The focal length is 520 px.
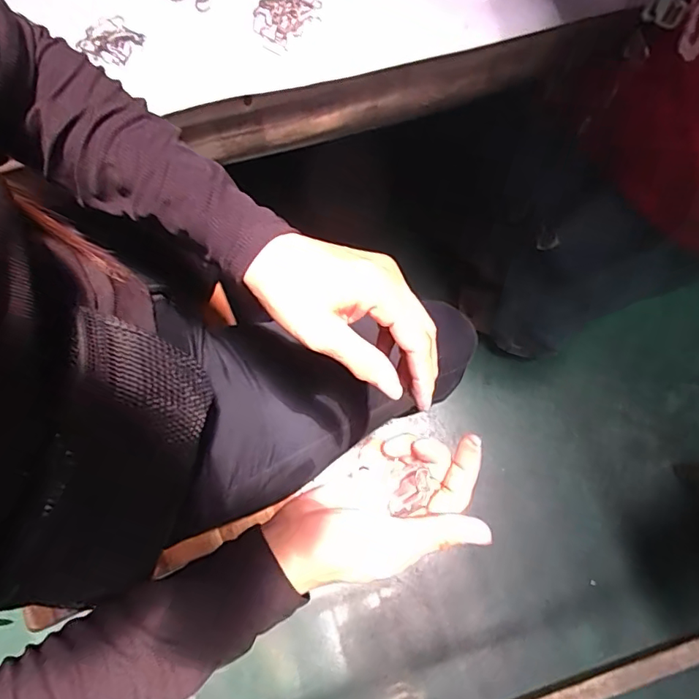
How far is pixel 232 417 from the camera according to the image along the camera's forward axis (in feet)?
1.464

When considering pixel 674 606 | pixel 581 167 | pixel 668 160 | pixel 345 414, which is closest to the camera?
pixel 345 414

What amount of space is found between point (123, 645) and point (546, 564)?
1068 mm

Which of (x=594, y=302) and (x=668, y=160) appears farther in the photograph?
(x=594, y=302)

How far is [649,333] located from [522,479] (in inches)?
17.58

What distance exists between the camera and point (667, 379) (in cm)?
121.9

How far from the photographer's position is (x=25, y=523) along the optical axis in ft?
1.048

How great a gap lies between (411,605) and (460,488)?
0.910m

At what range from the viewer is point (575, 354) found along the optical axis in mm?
1191

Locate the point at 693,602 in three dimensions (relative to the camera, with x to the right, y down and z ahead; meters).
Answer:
(0.692, 0.508, 1.053)

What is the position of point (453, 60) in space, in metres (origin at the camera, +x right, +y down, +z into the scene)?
(0.105, -0.291, 0.511)

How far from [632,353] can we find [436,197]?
69.9 cm

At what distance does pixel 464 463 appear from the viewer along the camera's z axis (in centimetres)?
31.3

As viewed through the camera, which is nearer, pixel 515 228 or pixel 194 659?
pixel 194 659

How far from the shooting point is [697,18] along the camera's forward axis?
456 millimetres

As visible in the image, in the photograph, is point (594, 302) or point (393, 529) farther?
point (594, 302)

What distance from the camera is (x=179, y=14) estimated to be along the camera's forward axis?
0.503m

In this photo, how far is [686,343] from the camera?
120.6 cm

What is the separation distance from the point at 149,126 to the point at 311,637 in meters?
1.079

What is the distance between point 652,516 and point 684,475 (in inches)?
4.42

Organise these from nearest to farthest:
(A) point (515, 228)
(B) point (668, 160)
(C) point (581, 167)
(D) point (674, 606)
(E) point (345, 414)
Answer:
(E) point (345, 414)
(B) point (668, 160)
(C) point (581, 167)
(A) point (515, 228)
(D) point (674, 606)

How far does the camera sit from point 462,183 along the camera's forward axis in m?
0.756

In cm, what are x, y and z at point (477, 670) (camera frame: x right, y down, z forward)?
(26.2, 65.5, 107.6)
